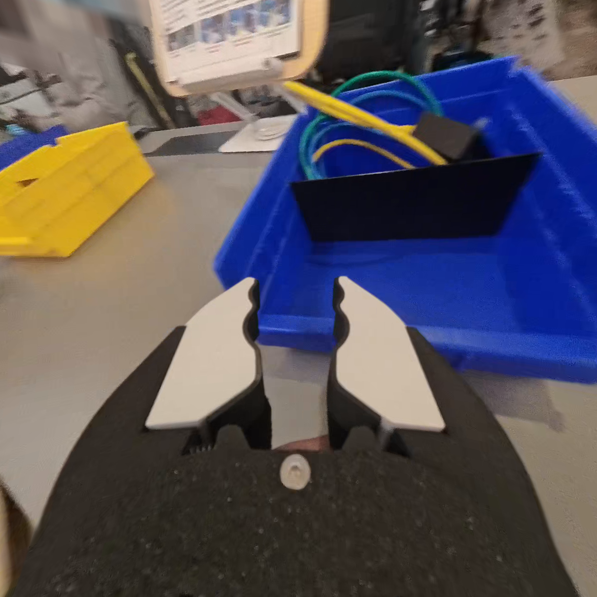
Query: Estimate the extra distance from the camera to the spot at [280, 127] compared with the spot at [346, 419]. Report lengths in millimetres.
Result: Roughly 472 mm.
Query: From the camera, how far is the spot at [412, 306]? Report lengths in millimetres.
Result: 216 mm or so.
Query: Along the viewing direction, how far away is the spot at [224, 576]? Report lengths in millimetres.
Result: Close to 38 mm.
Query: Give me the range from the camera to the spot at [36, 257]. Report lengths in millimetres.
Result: 453 mm, roughly.
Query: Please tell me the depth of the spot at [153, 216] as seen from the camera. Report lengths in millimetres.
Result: About 444 mm from the camera.
